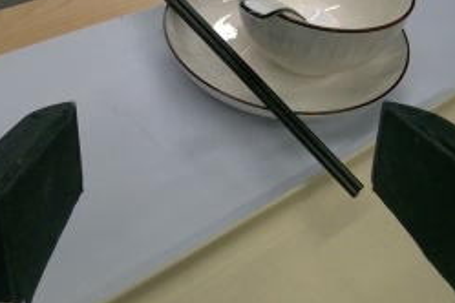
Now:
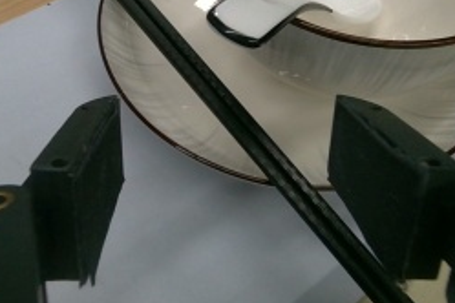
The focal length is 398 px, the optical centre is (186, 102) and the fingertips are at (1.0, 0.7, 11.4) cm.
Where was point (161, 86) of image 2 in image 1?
[199, 65]
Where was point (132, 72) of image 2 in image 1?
[183, 55]
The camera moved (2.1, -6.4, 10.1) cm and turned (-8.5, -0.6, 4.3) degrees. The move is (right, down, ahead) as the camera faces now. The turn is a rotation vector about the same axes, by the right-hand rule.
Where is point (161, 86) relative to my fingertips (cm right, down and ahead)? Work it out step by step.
Same point in image 1: (199, 65)
Lens distortion: small
Corrected for the turn = (199, 65) rotated by (8.5, 0.6, -4.3) degrees = (198, 3)
Disparity in y = 3 − 86 = -83 px
Pixels from centre = 3 − 102 = -99 px
Depth = (focal length × move down − pixels from centre × move ahead) / disparity = (398 × (-6.4) − (-99) × 10.1) / (-83) = (-2547.2 − (-999.9)) / (-83) = -1547.3 / (-83) = 18.6 cm
Right of the camera = (x − centre x) × depth / focal length = (161 − 186) × 18.6 / 398 = -1.2 cm
Down from the camera = (y − centre y) × depth / focal length = (86 − 102) × 18.6 / 398 = -0.7 cm
From the fingertips = (right, down, depth) − fingertips = (-1.2, -0.7, 18.6) − (1.0, 0.7, 11.4) = (-2.2, -1.4, 7.2) cm
Would closing now pinch that exact spot? no
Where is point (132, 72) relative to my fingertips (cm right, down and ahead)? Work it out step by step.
Same point in image 1: (183, 55)
Lens distortion: small
Corrected for the turn = (183, 55) rotated by (8.5, 0.6, -4.3) degrees = (181, -6)
Disparity in y = -6 − 72 = -78 px
Pixels from centre = -6 − 102 = -108 px
Depth = (focal length × move down − pixels from centre × move ahead) / disparity = (398 × (-6.4) − (-108) × 10.1) / (-78) = (-2547.2 − (-1090.8)) / (-78) = -1456.4 / (-78) = 18.7 cm
Right of the camera = (x − centre x) × depth / focal length = (132 − 186) × 18.7 / 398 = -2.5 cm
Down from the camera = (y − centre y) × depth / focal length = (72 − 102) × 18.7 / 398 = -1.4 cm
From the fingertips = (right, down, depth) − fingertips = (-2.5, -1.4, 18.7) − (1.0, 0.7, 11.4) = (-3.5, -2.1, 7.3) cm
Would closing now pinch that exact spot? no
